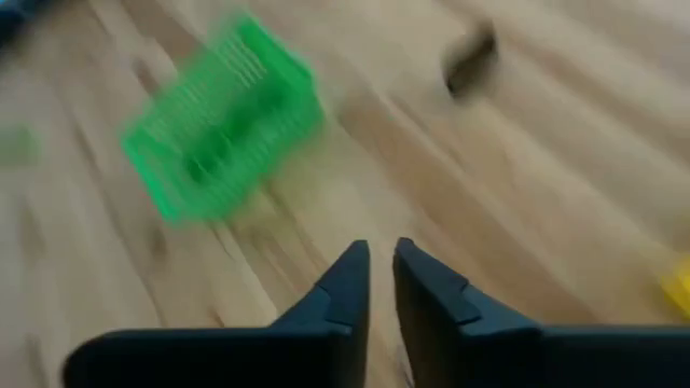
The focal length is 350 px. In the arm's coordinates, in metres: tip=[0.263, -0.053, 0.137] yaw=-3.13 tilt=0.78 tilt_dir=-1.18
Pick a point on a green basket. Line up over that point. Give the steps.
Green basket: at (223, 123)
Going straight down, the gripper lands at: (440, 291)
Error right in the picture ≈ -0.187 m
Error up in the picture ≈ 0.157 m
Picture right, in the arm's axes = (cos(yaw), sin(yaw)) = (cos(-3.13), sin(-3.13)) = (-1.000, -0.012)
Picture up, in the arm's axes = (-sin(yaw), cos(yaw)) = (0.012, -1.000)
Move = error right × picture right + error up × picture up = -0.187 × (-1.000, -0.012) + 0.157 × (0.012, -1.000) = (0.189, -0.155) m
Target = tip + move = (0.263, -0.053) + (0.189, -0.155) = (0.452, -0.208) m
Length of the move = √(0.189² + (-0.155)²) = 0.244 m
Lined up already (within 0.02 m)? 0.244 ≥ 0.02, so no
